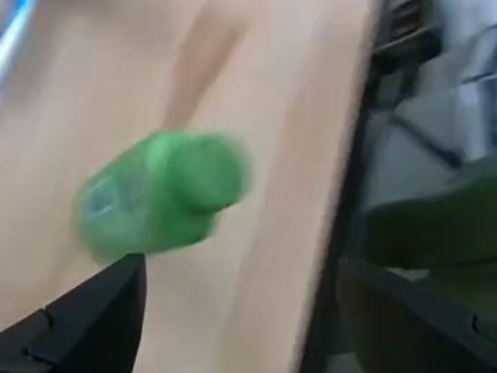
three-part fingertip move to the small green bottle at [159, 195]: left: 0.02 metres; up: 0.01 metres; forward: 0.03 metres
